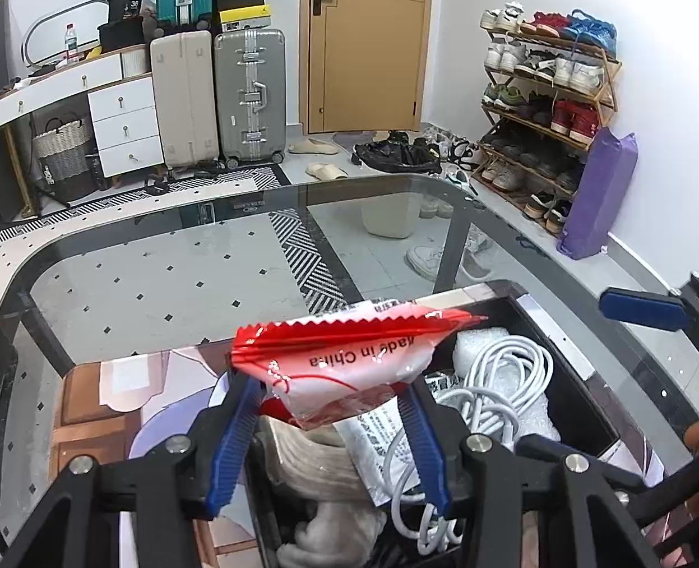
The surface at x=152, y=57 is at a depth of 3.7 ft.
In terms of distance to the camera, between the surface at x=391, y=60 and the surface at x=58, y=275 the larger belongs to the surface at x=391, y=60.
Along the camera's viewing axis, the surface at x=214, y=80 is 4.4 ft out.
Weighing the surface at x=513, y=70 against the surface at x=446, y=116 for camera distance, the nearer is the surface at x=513, y=70.
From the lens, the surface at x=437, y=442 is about 0.3 ft away.
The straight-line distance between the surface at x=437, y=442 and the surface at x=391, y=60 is 8.3 ft.
